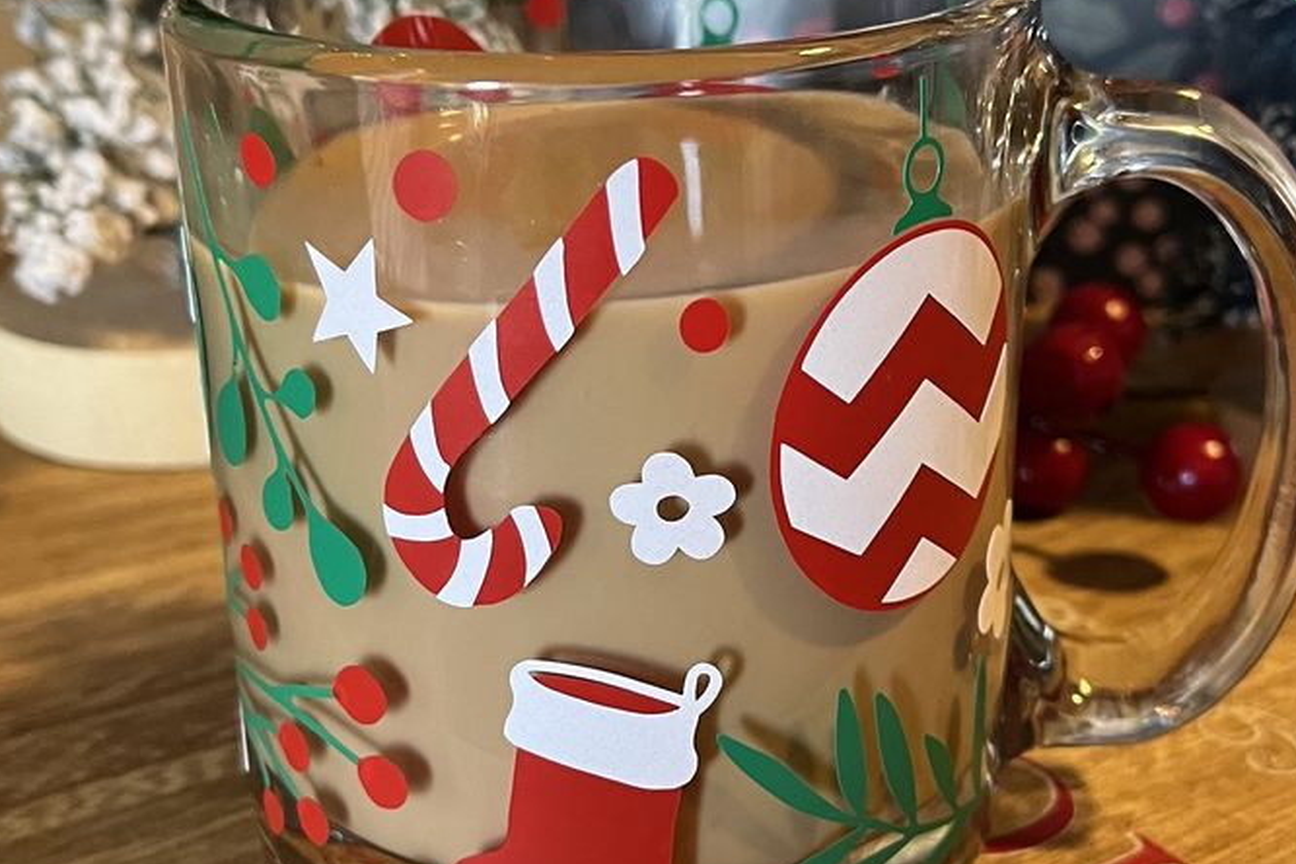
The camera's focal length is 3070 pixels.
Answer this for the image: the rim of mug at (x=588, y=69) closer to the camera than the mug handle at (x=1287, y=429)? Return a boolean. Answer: true
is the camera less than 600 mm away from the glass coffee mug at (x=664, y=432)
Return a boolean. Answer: true
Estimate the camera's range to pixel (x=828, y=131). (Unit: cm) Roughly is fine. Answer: 28
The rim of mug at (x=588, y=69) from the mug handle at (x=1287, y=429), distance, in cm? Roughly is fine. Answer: 9
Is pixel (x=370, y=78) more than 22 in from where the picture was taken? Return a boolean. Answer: false
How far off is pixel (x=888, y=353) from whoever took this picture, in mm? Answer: 289
